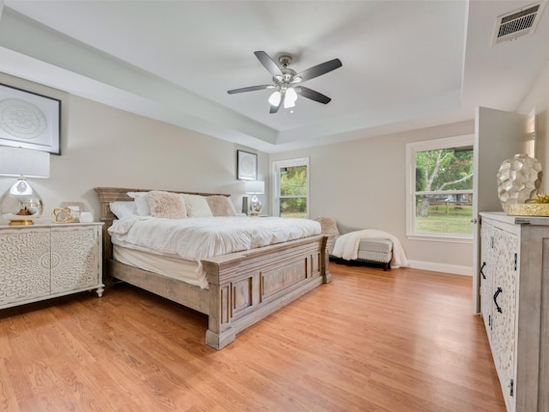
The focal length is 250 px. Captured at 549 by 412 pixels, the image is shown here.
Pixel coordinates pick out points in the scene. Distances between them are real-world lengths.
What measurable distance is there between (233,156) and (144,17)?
3.17 meters

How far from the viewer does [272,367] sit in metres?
1.64

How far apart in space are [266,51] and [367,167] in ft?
9.93

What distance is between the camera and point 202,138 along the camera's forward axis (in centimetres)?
457

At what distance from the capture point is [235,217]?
13.0ft

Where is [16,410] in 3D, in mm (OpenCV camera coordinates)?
(-1341, 1063, 1259)

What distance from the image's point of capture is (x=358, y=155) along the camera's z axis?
16.0 feet

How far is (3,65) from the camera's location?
92.6 inches

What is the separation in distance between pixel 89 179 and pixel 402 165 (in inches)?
190

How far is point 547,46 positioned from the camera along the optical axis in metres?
1.93

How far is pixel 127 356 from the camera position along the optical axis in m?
1.73

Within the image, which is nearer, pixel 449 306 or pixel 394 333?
pixel 394 333

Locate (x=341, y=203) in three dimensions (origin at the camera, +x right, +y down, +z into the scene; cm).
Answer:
(136, -6, 510)

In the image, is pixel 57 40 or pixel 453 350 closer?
pixel 453 350

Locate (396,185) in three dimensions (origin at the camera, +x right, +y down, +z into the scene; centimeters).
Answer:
(217, -36, 446)

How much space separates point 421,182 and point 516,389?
12.4 feet

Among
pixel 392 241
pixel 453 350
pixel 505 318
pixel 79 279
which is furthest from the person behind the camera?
pixel 392 241

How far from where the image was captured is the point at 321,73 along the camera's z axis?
2442 millimetres

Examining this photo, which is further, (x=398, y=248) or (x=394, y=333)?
(x=398, y=248)

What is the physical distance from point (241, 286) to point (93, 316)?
1538 mm

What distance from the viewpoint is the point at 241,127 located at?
14.8 feet

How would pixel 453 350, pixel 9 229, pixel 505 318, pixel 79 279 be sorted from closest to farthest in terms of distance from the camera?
pixel 505 318, pixel 453 350, pixel 9 229, pixel 79 279

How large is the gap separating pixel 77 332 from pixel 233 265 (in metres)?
1.46
